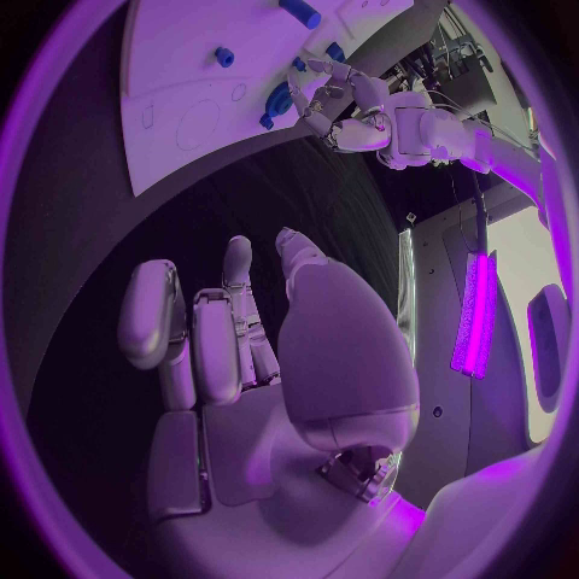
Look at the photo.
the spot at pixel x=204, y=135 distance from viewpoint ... 17.6 centimetres
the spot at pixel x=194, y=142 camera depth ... 17.2 centimetres
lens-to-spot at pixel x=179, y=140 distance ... 14.4 centimetres
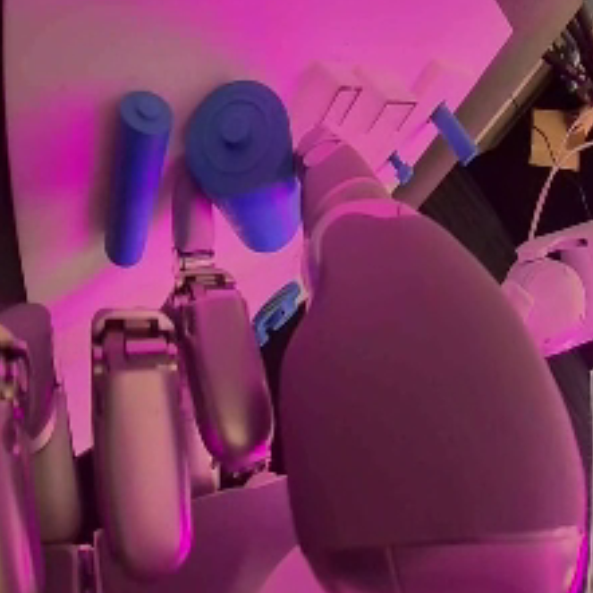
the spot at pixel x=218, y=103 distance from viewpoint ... 10.2 centimetres
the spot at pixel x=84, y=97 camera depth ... 7.2 centimetres
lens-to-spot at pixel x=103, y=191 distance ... 9.9 centimetres
